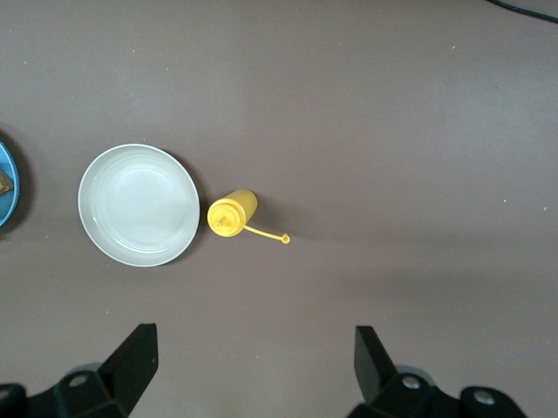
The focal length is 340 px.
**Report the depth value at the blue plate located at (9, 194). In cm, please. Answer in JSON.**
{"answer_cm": 55.9}

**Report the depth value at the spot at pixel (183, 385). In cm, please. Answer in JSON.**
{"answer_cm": 61.3}

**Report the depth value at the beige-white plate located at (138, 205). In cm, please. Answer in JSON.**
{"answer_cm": 55.5}

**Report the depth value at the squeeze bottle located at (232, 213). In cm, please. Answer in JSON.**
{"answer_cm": 40.4}

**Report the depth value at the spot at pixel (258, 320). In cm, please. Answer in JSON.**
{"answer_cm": 58.2}

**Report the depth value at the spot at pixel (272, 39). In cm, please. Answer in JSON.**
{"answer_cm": 50.6}

